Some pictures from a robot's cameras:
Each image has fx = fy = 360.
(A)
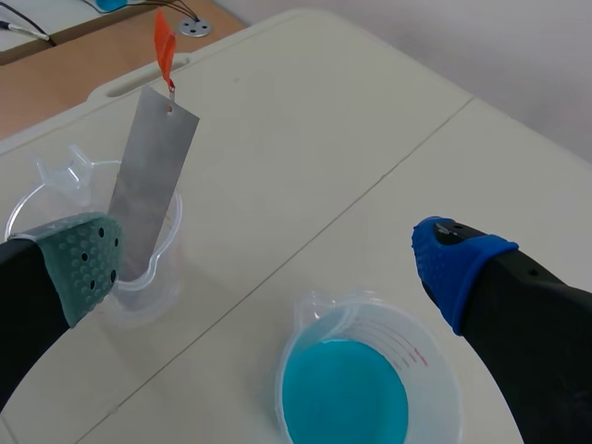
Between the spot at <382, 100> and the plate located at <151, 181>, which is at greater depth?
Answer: The spot at <382, 100>.
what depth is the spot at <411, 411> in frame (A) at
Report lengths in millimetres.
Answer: 223 millimetres.
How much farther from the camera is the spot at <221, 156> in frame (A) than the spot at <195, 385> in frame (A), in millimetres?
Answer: 110 millimetres.
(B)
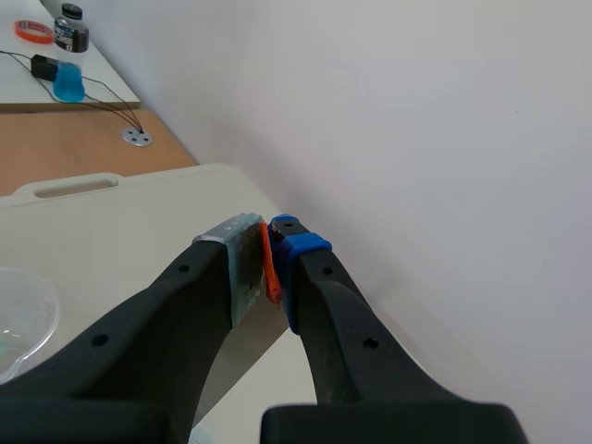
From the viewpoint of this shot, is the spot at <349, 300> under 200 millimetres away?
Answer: Yep.
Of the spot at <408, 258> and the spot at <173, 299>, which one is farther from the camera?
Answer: The spot at <408, 258>.
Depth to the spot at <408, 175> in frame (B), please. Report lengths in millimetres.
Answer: 619 millimetres.
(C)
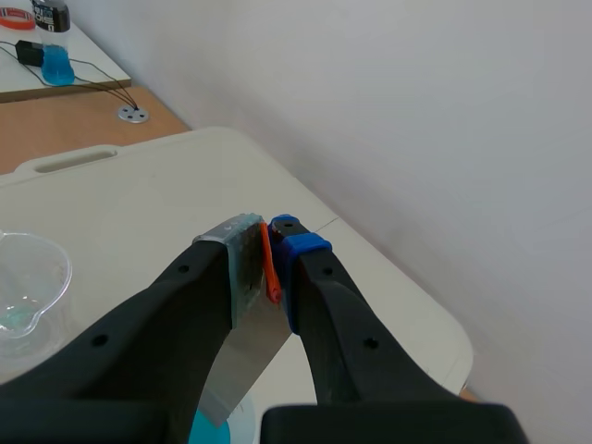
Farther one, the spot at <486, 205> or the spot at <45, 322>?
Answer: The spot at <486, 205>.
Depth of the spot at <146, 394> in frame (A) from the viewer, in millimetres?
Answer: 242 millimetres.
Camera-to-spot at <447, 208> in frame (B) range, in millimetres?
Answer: 592 millimetres.
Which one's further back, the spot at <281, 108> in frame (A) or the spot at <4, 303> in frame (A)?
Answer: The spot at <281, 108> in frame (A).
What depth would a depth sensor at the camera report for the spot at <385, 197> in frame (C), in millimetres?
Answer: 688 millimetres.
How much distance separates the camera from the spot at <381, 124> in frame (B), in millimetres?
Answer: 624 millimetres.
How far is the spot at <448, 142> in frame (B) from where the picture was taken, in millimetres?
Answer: 562 millimetres.
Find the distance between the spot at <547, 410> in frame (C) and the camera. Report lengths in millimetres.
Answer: 654 millimetres.
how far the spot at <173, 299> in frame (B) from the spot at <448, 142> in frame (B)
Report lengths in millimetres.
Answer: 566 millimetres.
